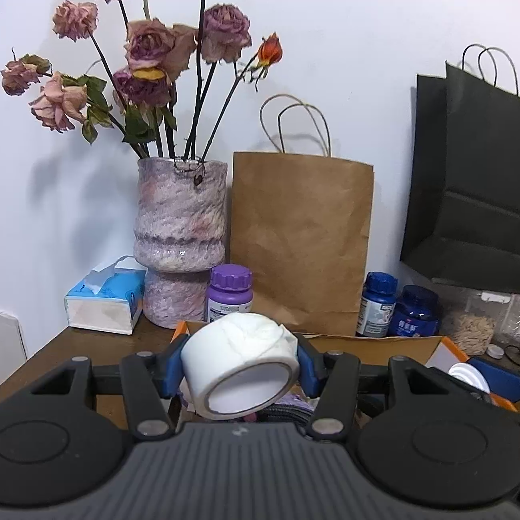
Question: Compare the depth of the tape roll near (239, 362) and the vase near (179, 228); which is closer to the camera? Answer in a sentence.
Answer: From the camera's viewpoint, the closer of the tape roll near (239, 362) and the vase near (179, 228) is the tape roll.

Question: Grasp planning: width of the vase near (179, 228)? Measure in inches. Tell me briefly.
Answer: In reality, the vase near (179, 228) is 4.7 in wide.

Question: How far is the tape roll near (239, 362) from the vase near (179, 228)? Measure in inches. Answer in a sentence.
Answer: As the crow flies, the tape roll near (239, 362) to the vase near (179, 228) is 11.1 in.

